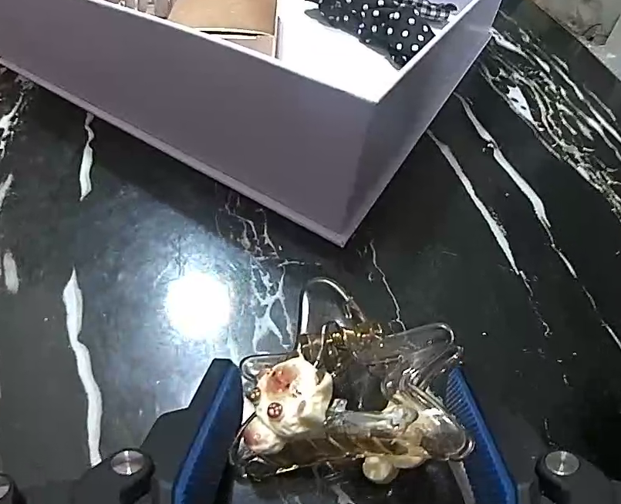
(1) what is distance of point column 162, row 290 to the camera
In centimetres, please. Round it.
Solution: Its depth is about 14 centimetres.
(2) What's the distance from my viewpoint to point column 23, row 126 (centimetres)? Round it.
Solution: Looks like 18 centimetres.
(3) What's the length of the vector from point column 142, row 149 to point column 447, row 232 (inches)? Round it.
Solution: Around 5 inches, point to point.
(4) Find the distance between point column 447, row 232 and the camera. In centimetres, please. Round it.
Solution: It's roughly 17 centimetres from the lens.
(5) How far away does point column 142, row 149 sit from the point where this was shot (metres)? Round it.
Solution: Its depth is about 0.18 metres.
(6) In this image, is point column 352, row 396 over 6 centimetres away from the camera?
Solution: yes
